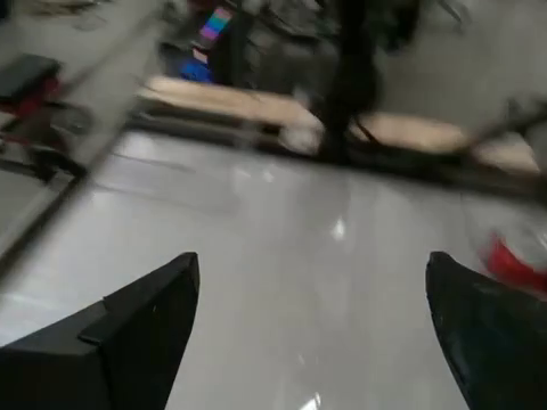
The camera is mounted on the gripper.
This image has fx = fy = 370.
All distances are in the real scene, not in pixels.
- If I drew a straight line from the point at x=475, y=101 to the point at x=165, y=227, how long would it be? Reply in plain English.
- The direct distance between the point at x=475, y=101 and the point at x=165, y=227 works out to 222 centimetres.
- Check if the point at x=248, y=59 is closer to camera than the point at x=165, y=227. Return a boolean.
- False
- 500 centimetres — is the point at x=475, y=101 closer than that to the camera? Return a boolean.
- True
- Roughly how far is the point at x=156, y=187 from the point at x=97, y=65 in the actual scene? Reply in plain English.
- The point at x=156, y=187 and the point at x=97, y=65 sit about 236 centimetres from each other.
